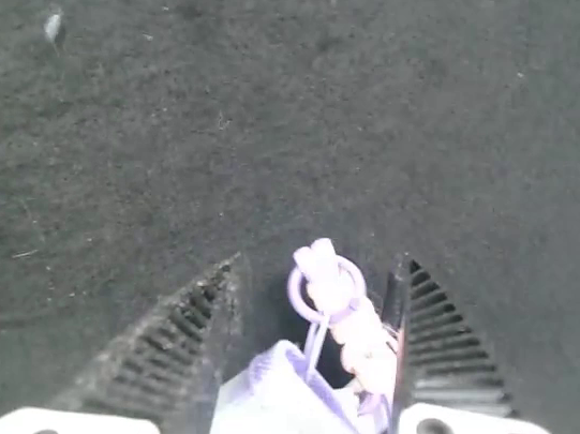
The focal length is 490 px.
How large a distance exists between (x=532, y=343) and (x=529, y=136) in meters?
0.09

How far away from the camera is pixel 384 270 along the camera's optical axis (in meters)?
0.19

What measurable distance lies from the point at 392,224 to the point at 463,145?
0.145 feet

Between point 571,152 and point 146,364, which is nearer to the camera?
point 146,364

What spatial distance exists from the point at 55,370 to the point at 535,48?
224mm

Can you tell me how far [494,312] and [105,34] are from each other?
0.607ft

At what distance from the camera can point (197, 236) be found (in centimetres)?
17.8

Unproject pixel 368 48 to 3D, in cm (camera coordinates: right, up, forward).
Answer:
(3.1, 6.6, 18.9)

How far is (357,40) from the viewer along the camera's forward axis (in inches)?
7.42

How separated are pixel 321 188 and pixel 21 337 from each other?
0.388 ft

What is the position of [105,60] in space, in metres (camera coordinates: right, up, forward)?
(-0.065, 0.055, 0.170)

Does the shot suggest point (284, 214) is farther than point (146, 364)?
Yes

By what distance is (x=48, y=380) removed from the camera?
6.65 inches

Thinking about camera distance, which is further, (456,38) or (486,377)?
(456,38)

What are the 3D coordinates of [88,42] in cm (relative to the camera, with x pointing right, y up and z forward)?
(-7.1, 6.1, 16.9)

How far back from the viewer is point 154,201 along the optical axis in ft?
0.57

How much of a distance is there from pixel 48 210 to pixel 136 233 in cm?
3.0

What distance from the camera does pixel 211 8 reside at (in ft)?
0.58

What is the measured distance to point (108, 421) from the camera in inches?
3.02

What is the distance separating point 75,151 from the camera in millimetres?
169

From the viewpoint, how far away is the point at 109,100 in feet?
0.56
